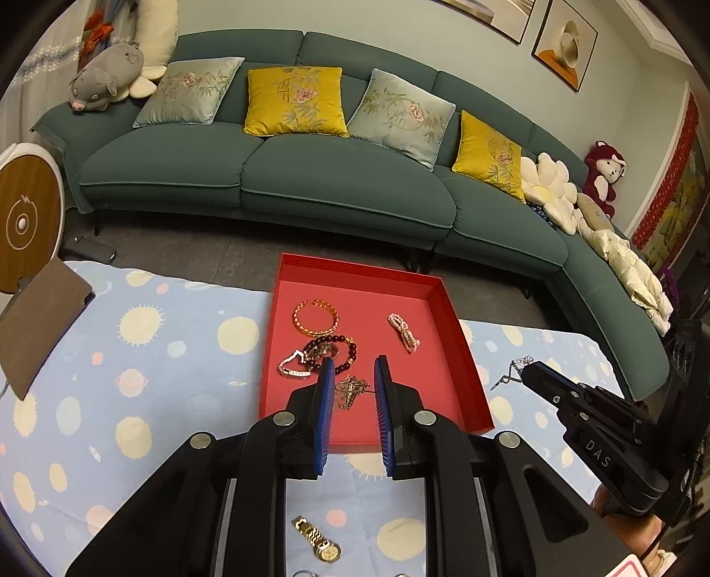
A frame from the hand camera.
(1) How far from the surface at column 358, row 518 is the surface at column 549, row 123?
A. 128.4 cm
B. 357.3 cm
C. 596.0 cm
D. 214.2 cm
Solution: D.
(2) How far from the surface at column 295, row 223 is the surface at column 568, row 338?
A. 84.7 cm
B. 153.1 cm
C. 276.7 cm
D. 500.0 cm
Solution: A.
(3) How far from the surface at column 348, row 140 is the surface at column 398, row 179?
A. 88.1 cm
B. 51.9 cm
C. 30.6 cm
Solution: C.
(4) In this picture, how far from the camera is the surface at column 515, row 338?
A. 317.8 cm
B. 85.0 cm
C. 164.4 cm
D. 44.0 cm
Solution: D.
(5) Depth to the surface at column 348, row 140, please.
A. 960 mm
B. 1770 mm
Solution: A.
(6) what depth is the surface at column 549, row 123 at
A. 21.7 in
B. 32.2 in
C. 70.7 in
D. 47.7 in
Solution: D.
